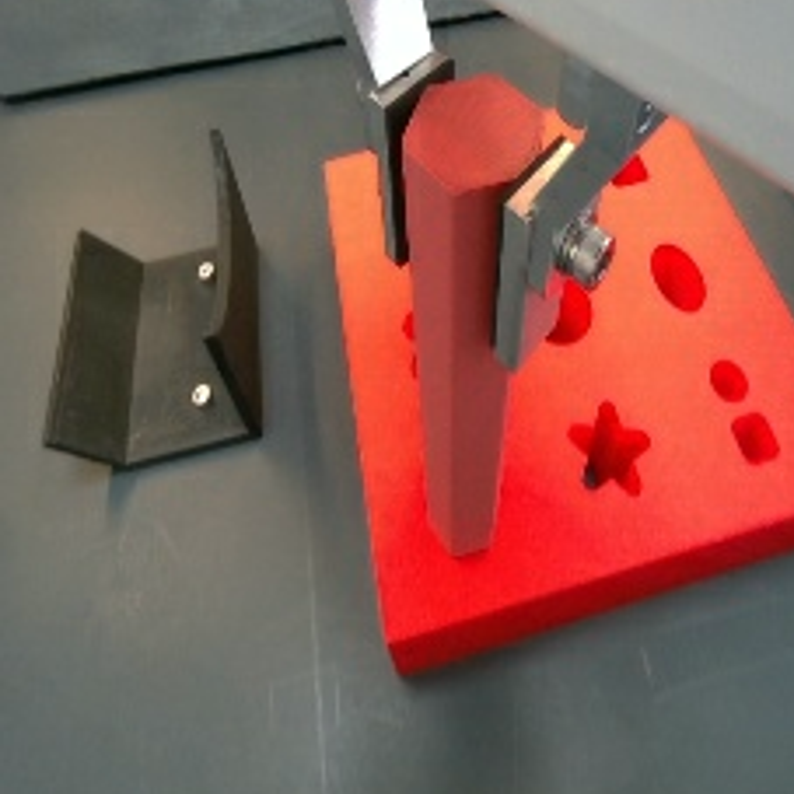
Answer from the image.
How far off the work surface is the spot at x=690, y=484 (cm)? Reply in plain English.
The spot at x=690, y=484 is 4.9cm above the work surface.
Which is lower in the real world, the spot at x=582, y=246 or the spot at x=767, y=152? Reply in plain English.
Of the spot at x=582, y=246 and the spot at x=767, y=152, the spot at x=582, y=246 is lower.
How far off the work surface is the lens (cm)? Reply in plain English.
The camera is 27.5cm above the work surface.
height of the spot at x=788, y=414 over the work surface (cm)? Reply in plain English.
Relative to the work surface, the height of the spot at x=788, y=414 is 4.9cm.
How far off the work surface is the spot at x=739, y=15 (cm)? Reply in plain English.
The spot at x=739, y=15 is 24.0cm above the work surface.
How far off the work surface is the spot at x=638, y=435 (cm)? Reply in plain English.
Relative to the work surface, the height of the spot at x=638, y=435 is 4.6cm.
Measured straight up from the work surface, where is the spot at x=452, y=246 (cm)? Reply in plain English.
Measured up from the work surface, the spot at x=452, y=246 is at 18.6cm.
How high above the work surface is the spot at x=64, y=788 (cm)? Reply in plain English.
Relative to the work surface, the height of the spot at x=64, y=788 is 0.0cm.
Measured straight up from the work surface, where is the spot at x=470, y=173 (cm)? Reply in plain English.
Relative to the work surface, the height of the spot at x=470, y=173 is 19.7cm.
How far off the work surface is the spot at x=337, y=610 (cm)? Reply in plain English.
Relative to the work surface, the height of the spot at x=337, y=610 is 0.0cm.
